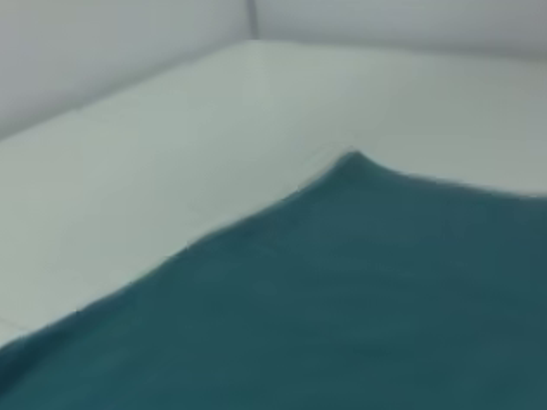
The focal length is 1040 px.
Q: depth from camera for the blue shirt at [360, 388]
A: 52.5 centimetres
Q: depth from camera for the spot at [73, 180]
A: 85.3 centimetres
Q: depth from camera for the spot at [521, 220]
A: 69.4 centimetres
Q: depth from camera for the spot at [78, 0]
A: 104.6 centimetres
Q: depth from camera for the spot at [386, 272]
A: 64.2 centimetres
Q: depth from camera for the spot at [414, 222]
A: 70.6 centimetres
